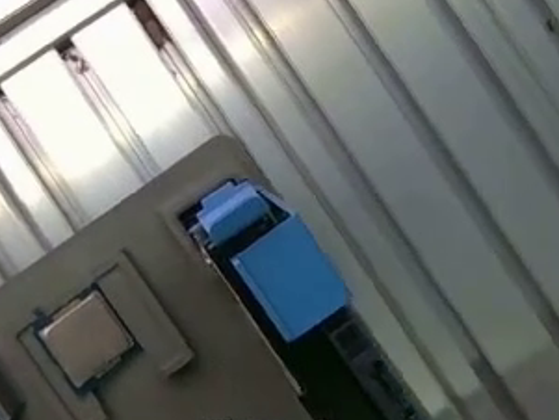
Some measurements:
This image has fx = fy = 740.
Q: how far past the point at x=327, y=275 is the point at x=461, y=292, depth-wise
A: ~172 mm
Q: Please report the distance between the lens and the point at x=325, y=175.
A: ~354 mm
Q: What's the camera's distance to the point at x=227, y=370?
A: ~339 mm
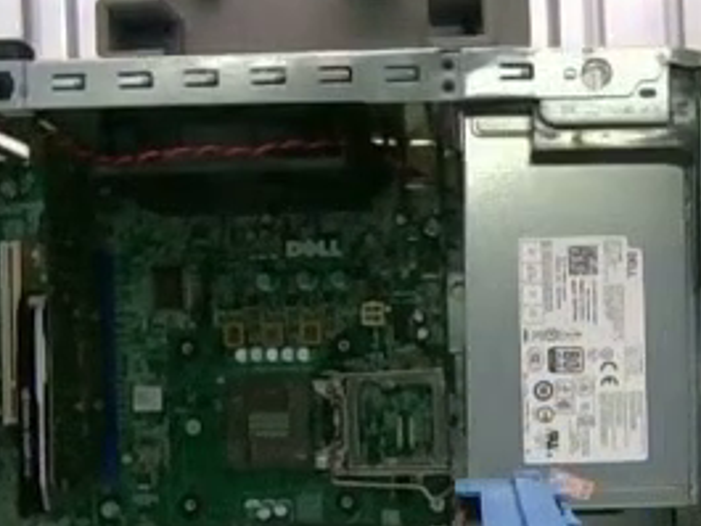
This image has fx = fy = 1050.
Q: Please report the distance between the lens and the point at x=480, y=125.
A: ~365 mm
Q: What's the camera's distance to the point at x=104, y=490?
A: ~506 mm
